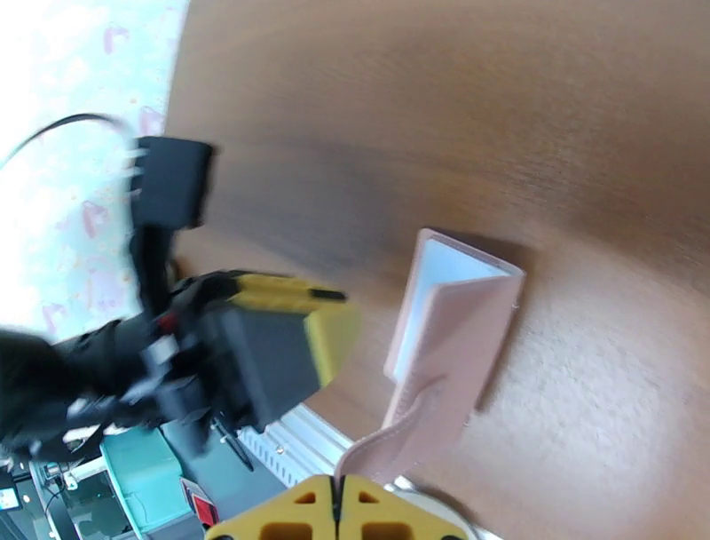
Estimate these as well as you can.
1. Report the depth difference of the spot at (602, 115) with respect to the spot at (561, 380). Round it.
-4 cm
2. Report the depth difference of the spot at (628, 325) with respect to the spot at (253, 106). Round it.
-17 cm
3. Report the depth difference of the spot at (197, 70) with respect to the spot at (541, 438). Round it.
20 cm
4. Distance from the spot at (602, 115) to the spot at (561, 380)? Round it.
14 cm
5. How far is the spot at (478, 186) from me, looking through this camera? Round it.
19 cm
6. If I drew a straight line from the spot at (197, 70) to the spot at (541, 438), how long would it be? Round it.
53 cm
